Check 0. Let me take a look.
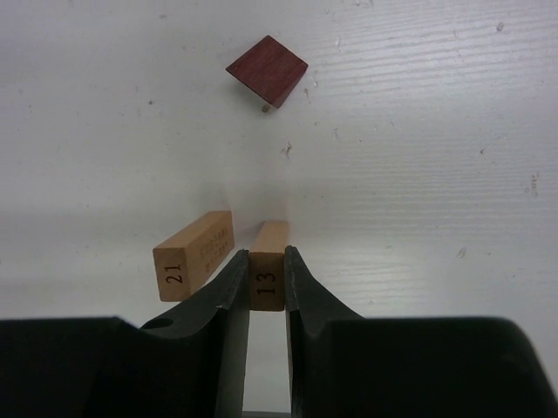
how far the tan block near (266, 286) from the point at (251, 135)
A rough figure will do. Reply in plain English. Taking depth into account, the tan block near (266, 286) and the point at (251, 135) are 10 centimetres apart.
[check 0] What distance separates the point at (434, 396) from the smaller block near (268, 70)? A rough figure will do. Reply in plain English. The estimated distance from the smaller block near (268, 70) to the point at (434, 396) is 18 centimetres.
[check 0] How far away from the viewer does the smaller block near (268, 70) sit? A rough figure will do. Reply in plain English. The distance between the lens and the smaller block near (268, 70) is 18 centimetres.
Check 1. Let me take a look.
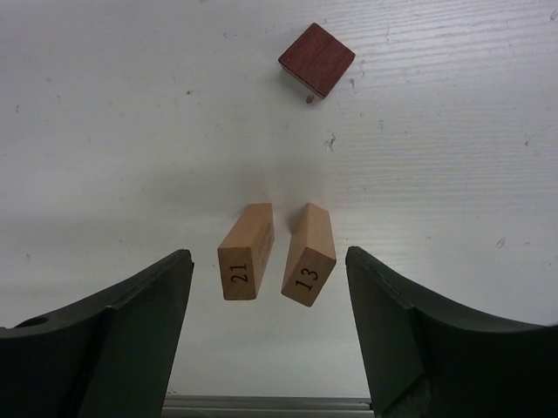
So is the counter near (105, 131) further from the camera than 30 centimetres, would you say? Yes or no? no
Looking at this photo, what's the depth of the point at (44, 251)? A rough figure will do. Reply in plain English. Seen from the camera, the point at (44, 251) lies at a depth of 24 centimetres.
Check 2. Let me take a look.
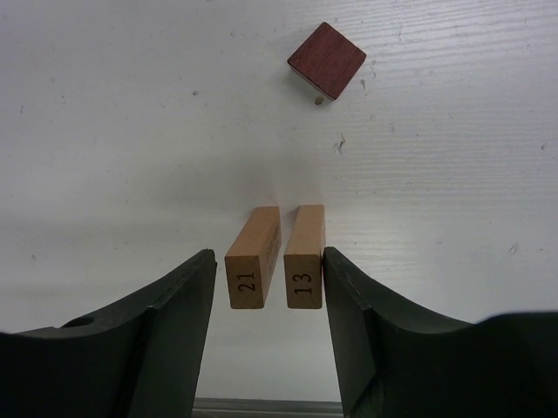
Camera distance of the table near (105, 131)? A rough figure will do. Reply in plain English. The table near (105, 131) has a depth from the camera of 21 centimetres.
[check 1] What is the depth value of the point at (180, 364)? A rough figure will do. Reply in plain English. The point at (180, 364) lies at roughly 25 centimetres from the camera.
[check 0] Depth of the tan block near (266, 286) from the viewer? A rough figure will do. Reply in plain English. The camera is separated from the tan block near (266, 286) by 14 centimetres.
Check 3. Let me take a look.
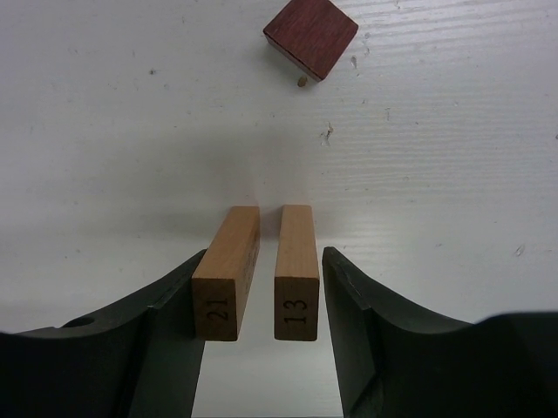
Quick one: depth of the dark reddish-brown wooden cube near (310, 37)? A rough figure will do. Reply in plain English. From the viewpoint of this photo, the dark reddish-brown wooden cube near (310, 37) is 14 centimetres away.
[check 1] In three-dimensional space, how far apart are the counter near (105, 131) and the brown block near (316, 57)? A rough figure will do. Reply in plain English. distance from the counter near (105, 131) to the brown block near (316, 57) is roughly 13 centimetres
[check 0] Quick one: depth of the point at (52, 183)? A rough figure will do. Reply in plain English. In camera coordinates, the point at (52, 183) has a depth of 23 centimetres.
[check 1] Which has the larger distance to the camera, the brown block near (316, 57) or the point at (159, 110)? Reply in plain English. Of the brown block near (316, 57) and the point at (159, 110), the more distant from the viewpoint is the point at (159, 110).
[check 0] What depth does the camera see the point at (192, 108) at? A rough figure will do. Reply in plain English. In camera coordinates, the point at (192, 108) has a depth of 20 centimetres.
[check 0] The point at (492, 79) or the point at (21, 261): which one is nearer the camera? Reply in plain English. In the depth comparison of the point at (492, 79) and the point at (21, 261), the closer one is the point at (492, 79).
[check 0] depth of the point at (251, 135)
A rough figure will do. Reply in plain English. The distance from the camera to the point at (251, 135) is 20 centimetres.
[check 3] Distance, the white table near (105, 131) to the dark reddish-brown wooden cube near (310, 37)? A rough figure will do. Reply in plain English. The 3D distance between the white table near (105, 131) and the dark reddish-brown wooden cube near (310, 37) comes to 11 centimetres.
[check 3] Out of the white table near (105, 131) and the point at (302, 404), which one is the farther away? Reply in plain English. From the camera's viewpoint, the farther of the white table near (105, 131) and the point at (302, 404) is the point at (302, 404).
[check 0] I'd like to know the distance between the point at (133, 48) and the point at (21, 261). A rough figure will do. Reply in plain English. The point at (21, 261) lies at a distance from the point at (133, 48) of about 17 centimetres.
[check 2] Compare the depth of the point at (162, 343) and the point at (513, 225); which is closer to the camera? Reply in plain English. The nearer to the camera, of the point at (162, 343) and the point at (513, 225), is the point at (162, 343).
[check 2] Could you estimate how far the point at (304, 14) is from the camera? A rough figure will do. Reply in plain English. The distance between the lens and the point at (304, 14) is 18 centimetres.
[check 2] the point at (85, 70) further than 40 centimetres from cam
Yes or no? no
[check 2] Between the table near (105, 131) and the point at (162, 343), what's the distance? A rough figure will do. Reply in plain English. The distance from the table near (105, 131) to the point at (162, 343) is 17 centimetres.
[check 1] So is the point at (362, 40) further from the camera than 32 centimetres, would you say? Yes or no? no
